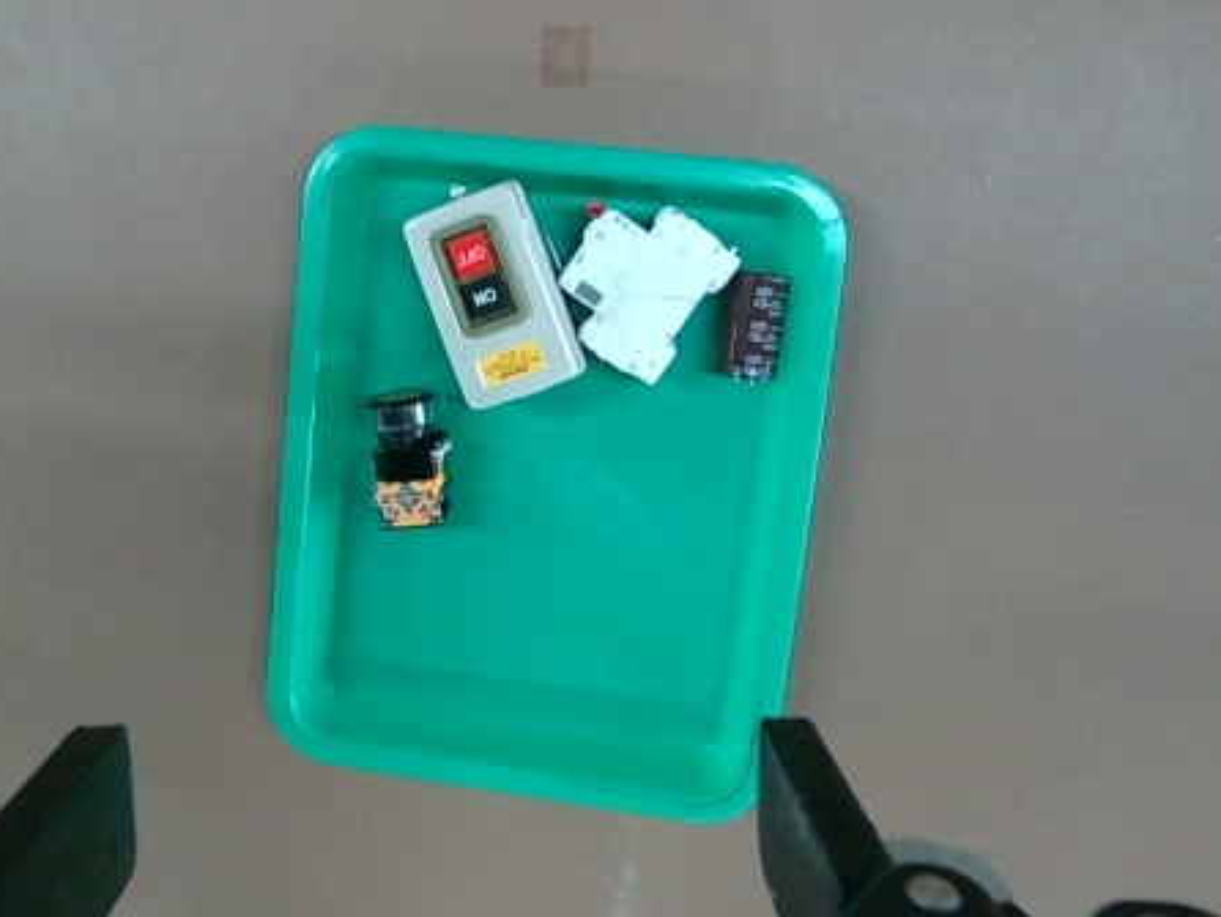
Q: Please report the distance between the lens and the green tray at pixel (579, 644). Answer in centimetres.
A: 55.9 centimetres
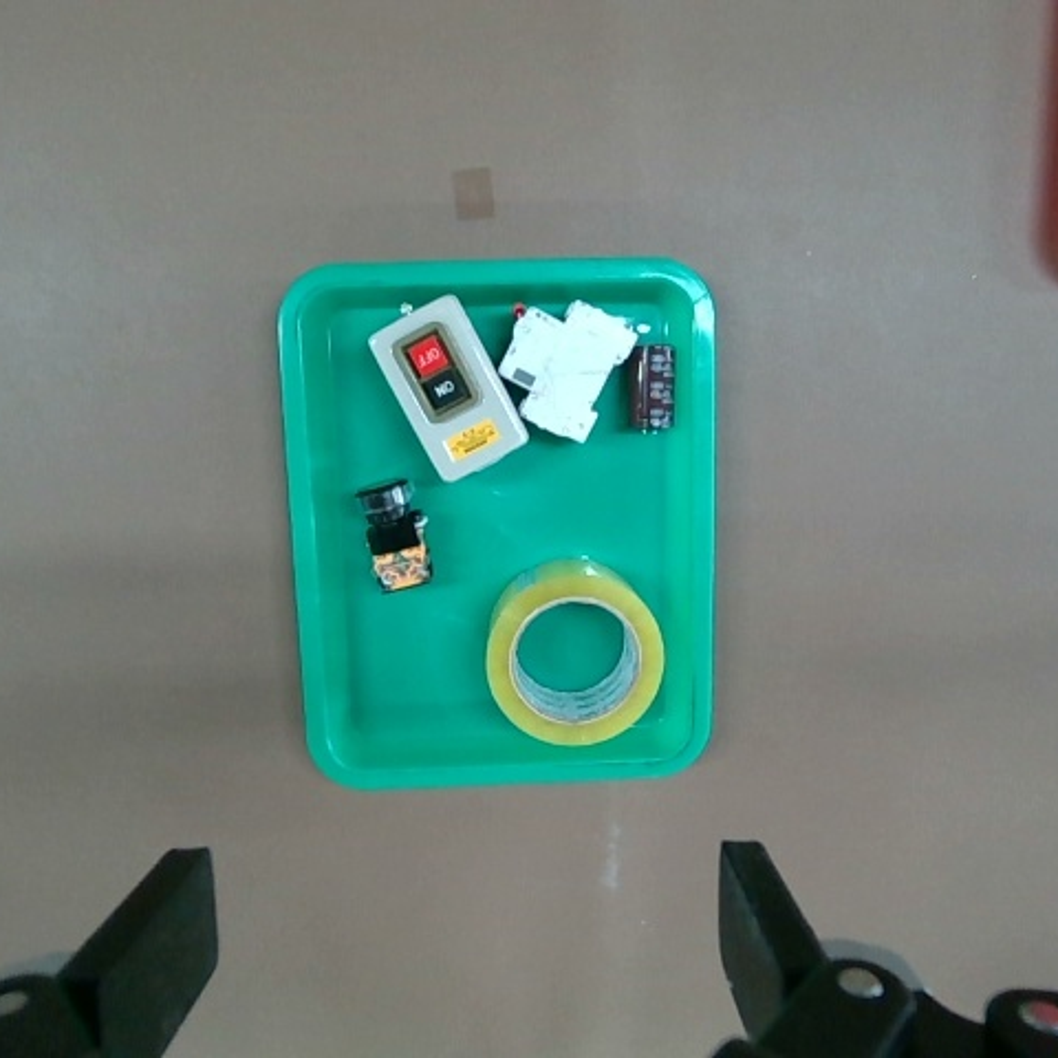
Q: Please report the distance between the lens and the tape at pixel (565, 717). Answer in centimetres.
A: 54.1 centimetres
